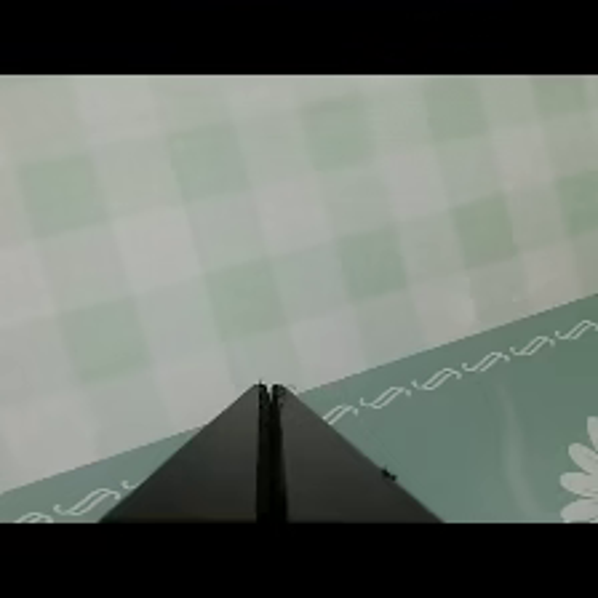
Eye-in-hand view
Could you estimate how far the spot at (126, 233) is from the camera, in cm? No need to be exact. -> Approximately 34 cm
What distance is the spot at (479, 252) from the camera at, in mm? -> Approximately 400 mm
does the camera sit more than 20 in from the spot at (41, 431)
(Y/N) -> N
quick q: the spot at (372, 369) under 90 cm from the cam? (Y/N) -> Y
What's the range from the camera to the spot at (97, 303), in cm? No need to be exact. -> Approximately 34 cm
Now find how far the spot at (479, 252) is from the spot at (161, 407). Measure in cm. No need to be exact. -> Approximately 21 cm
